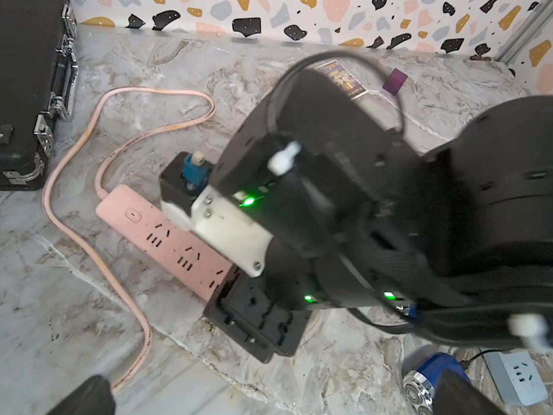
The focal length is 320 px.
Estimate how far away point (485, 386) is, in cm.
38.6
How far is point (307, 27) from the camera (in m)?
0.64
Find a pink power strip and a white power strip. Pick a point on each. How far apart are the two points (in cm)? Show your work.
Pink power strip: at (183, 254), depth ≈ 34.5 cm
White power strip: at (514, 370), depth ≈ 37.4 cm
Offset across the image ≈ 39.6 cm
Depth offset = 37.4 − 34.5 = 2.9 cm
Total distance = √(offset across the image² + depth offset²) = √(39.6² + 2.9²) = 39.7 cm
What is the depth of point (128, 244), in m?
0.37
